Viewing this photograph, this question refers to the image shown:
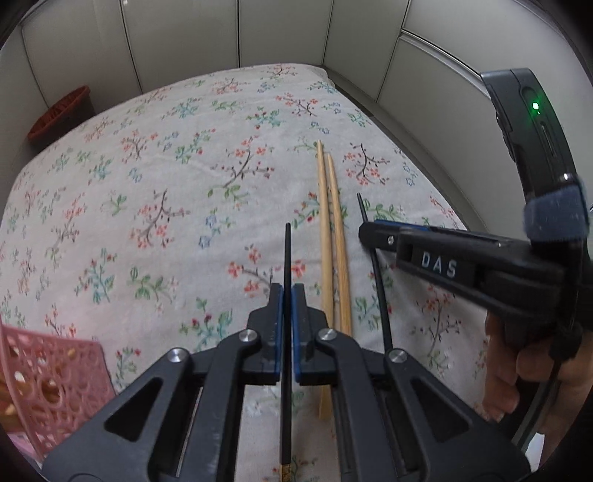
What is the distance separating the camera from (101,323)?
12.3 centimetres

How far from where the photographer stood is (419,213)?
0.189m

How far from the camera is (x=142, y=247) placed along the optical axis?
0.506 feet

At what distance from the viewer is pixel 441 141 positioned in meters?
0.535

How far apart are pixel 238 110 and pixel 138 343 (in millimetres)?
254

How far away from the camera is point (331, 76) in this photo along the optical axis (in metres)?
0.879

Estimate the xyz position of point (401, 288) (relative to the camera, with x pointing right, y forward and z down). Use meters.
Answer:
(0.089, 0.157, 0.042)

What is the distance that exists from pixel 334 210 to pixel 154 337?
167 mm

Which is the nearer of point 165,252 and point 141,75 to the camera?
point 165,252

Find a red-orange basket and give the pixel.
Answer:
[59, 115]

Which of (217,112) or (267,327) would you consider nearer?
(267,327)

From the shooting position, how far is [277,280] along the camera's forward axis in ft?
0.506

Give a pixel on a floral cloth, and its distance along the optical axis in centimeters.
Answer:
(148,185), 18.0 centimeters

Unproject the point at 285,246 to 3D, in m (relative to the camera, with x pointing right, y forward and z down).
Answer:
(-0.001, 0.154, 0.009)

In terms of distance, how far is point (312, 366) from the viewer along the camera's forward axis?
0.064 m

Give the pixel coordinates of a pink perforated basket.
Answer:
[56, 386]

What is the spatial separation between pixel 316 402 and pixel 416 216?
0.574ft

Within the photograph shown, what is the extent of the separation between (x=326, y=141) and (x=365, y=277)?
0.143 m

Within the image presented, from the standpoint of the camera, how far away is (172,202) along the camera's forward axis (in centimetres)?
17.5

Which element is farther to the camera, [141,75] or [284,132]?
[141,75]
